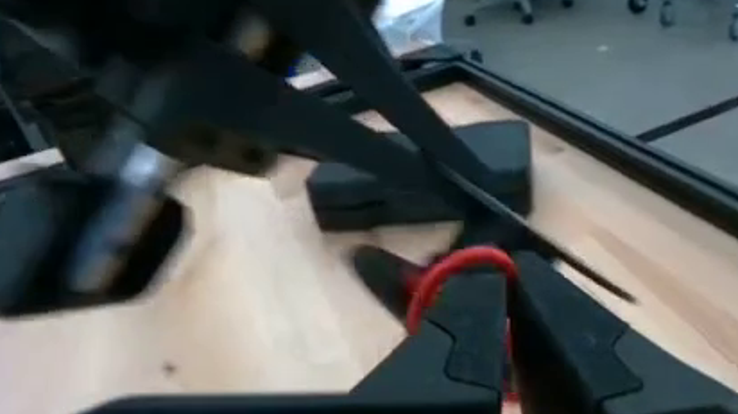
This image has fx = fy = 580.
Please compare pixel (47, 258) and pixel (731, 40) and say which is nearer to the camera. Pixel (47, 258) sits closer.
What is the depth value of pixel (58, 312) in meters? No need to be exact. The depth is 0.17 metres.
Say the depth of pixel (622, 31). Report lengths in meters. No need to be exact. Close to 2.85 metres.
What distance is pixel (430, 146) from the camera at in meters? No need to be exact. Around 0.14 metres.
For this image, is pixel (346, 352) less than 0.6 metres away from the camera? Yes
